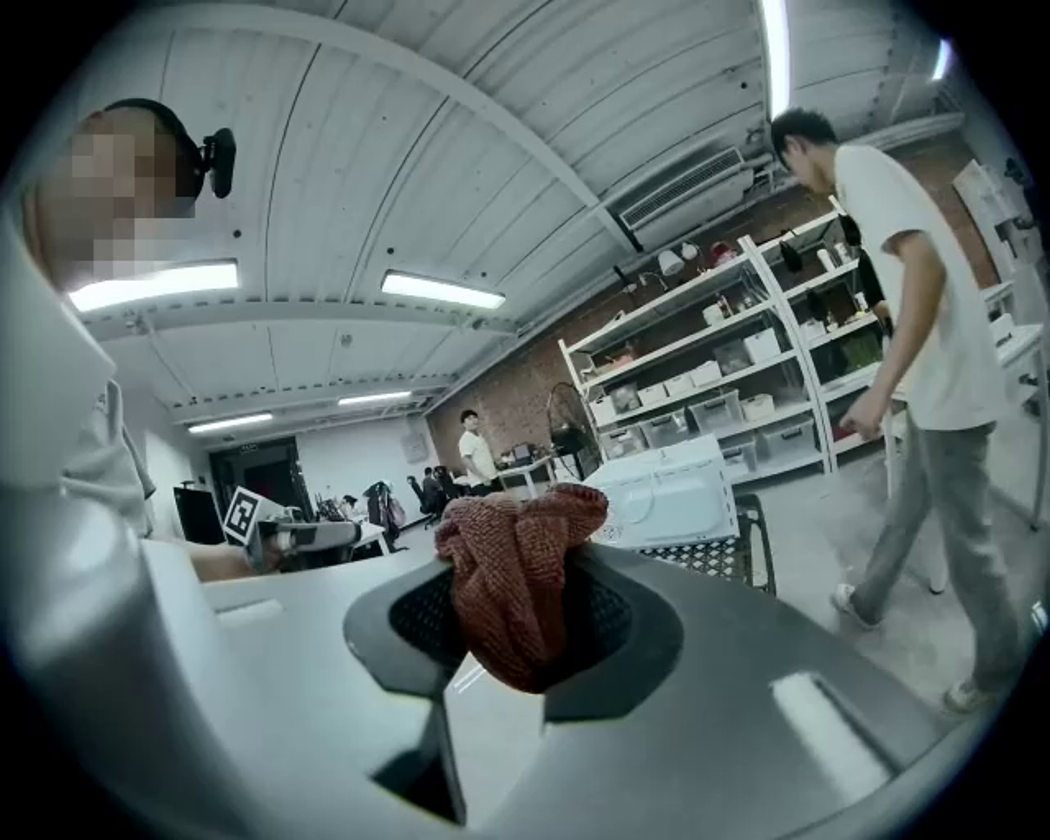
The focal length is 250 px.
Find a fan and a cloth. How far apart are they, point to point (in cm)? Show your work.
Fan: pixel (566, 438), depth ≈ 182.7 cm
Cloth: pixel (504, 547), depth ≈ 8.0 cm
Offset in the image plane ≈ 35.9 cm
Depth offset = 182.7 - 8.0 = 174.7 cm
Distance = √(offset in the image plane² + depth offset²) = √(35.9² + 174.7²) = 178.4 cm
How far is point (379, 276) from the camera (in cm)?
181.9
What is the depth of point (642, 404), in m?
2.152
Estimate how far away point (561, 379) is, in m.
3.305
